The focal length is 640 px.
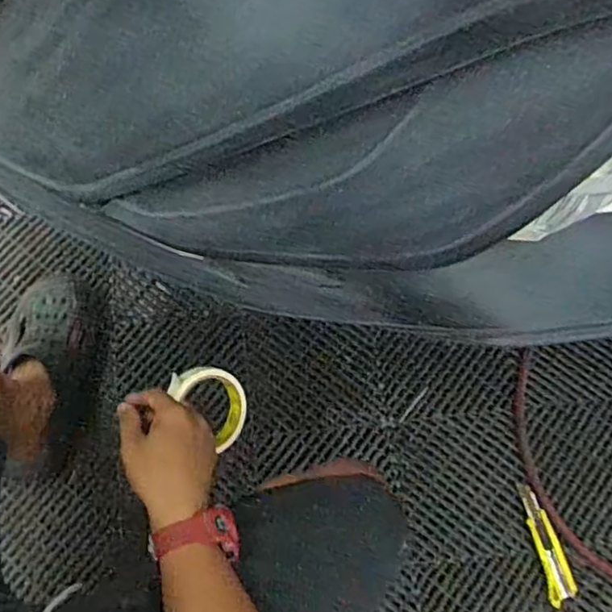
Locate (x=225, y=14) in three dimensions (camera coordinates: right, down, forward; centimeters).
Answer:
(-3.7, -13.1, 29.0)

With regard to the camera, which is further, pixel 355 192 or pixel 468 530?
pixel 468 530

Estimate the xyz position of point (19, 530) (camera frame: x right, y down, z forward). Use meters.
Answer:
(-0.403, 0.316, 0.870)

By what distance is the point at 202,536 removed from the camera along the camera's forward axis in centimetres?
54.8

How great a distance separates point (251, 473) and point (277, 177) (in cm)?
64.9

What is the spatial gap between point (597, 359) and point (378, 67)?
33.69 inches

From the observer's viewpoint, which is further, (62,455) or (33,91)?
(62,455)

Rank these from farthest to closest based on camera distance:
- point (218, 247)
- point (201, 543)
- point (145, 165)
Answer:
point (201, 543) → point (218, 247) → point (145, 165)

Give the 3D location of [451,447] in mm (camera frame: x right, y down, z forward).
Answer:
(213, 207, 938)

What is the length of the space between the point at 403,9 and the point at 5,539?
0.88 metres

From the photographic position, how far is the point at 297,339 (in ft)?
3.24

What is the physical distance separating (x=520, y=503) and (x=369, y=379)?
0.27 meters

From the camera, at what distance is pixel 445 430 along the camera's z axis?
945 millimetres

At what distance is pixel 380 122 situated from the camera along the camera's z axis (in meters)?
0.30

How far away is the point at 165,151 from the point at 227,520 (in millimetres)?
345

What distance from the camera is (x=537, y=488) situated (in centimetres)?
91.2

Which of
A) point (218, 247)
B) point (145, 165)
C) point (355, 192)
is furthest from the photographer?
point (218, 247)

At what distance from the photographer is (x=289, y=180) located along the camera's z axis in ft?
1.17

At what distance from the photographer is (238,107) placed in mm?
321

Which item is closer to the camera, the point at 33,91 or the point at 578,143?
the point at 578,143

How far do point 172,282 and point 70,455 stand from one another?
30.9 cm

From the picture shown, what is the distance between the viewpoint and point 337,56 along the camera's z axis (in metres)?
0.28

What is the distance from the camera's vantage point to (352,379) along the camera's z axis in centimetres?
96.7
